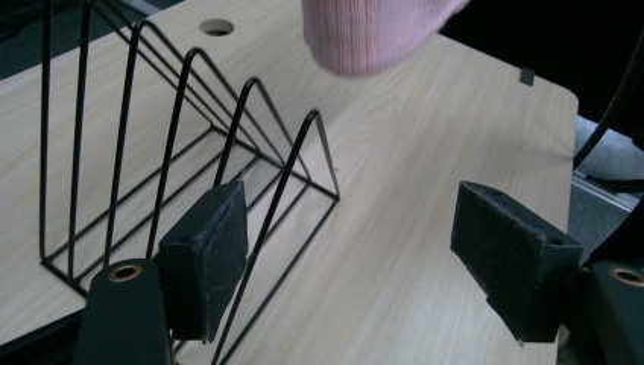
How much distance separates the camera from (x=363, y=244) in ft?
1.011

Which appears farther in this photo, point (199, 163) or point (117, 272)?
point (199, 163)

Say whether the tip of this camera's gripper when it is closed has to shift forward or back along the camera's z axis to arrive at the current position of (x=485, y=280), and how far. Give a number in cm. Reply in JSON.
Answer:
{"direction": "back", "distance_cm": 3.0}

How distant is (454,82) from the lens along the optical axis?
0.494 metres

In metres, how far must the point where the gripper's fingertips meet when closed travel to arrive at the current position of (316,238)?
0.196

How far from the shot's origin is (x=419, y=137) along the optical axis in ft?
1.342

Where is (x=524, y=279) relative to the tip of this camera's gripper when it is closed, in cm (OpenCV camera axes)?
(3.3, 1.3, -4.4)

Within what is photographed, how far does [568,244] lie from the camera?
0.066 meters

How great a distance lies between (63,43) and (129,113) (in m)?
1.451

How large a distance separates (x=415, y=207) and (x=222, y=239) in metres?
0.292

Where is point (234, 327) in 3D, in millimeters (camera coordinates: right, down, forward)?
(-66, 109, 248)

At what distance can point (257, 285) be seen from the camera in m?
0.270

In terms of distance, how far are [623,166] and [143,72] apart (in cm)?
189.0

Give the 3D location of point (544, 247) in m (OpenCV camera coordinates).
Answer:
(0.044, 0.013, 0.065)

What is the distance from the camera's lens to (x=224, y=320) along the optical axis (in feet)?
0.815

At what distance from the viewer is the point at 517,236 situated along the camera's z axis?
0.072 meters

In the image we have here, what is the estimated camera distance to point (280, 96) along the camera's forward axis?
0.414 metres

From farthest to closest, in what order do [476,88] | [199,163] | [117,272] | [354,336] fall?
[476,88] > [199,163] > [354,336] > [117,272]

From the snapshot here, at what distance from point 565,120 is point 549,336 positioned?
532 mm

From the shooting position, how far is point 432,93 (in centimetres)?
46.9

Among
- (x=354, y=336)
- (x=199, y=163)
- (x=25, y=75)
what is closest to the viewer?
(x=354, y=336)

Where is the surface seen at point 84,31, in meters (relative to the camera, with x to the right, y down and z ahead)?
(-0.121, -0.077, 0.166)

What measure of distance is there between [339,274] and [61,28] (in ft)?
5.907

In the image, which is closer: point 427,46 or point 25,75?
point 25,75

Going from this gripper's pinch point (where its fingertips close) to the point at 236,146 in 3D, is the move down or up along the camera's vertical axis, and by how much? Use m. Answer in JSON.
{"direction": "up", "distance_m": 0.046}

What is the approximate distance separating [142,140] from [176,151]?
0.039m

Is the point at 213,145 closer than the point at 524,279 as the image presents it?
No
